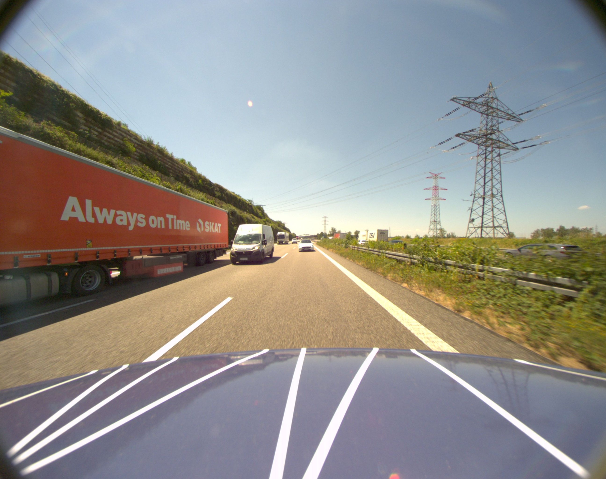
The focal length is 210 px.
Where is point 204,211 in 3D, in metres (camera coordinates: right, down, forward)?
(-6.30, -1.94, 13.44)

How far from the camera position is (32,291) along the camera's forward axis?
5024mm

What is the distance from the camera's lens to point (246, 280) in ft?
28.9

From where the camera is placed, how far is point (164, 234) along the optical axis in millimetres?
9669

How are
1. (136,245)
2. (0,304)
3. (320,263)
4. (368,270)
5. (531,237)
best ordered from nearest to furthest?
(0,304) < (136,245) < (368,270) < (320,263) < (531,237)

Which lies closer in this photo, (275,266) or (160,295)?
(160,295)

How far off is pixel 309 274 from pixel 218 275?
14.3 ft

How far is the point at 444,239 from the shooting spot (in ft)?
141

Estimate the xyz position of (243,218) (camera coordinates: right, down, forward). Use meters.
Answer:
(-16.48, -6.26, 57.61)

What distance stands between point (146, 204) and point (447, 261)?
11.3 meters

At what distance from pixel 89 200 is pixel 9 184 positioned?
5.65 feet

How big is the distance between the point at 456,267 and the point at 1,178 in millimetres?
11073

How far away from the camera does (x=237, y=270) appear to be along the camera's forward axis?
37.9 feet

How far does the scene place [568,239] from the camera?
74.0ft

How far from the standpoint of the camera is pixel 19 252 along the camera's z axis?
4.76 meters

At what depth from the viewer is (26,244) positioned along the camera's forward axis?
4.87m

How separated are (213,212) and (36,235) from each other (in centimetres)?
994

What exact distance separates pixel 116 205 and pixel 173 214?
321 centimetres

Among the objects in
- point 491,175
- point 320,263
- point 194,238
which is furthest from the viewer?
point 491,175

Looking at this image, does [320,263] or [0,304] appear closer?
[0,304]

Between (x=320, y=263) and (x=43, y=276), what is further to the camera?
(x=320, y=263)

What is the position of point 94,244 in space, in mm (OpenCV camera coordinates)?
(-6338, 84, 6426)

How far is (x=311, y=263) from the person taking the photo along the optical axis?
14.3 metres
